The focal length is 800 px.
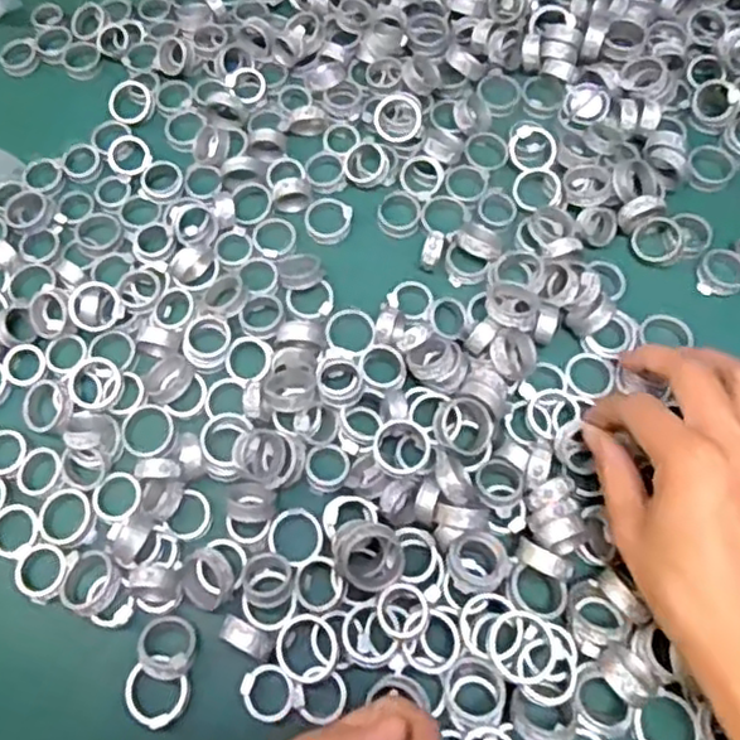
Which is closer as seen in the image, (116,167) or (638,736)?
(638,736)

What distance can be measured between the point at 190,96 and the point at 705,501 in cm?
36.3

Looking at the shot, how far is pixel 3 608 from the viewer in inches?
15.34

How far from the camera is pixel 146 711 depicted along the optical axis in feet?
1.204

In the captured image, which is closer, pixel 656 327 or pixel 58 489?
pixel 58 489

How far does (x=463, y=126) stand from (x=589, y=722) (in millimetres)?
312

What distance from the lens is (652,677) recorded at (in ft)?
1.216

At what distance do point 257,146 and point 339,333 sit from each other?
130mm

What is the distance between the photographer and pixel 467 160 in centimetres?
46.8

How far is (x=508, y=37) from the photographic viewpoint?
490mm

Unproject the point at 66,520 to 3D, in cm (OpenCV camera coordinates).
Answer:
(-15.6, 7.5, 41.3)

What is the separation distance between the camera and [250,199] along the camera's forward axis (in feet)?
1.541

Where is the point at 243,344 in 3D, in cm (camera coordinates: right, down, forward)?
(-7.0, -1.5, 43.4)

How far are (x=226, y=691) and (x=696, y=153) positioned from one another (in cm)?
38.3

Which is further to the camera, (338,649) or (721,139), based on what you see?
(721,139)

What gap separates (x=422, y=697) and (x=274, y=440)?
0.129 meters

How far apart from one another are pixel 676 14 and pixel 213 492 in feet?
1.323

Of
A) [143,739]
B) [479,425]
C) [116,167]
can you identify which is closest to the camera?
[143,739]

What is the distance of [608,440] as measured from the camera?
1.262 feet

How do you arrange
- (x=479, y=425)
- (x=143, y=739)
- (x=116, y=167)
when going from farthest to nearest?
(x=116, y=167) → (x=479, y=425) → (x=143, y=739)

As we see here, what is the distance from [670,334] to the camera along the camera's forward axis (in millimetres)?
439

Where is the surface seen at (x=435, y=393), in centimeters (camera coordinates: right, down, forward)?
(3.2, 1.0, 41.4)

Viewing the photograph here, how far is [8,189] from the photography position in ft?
1.497
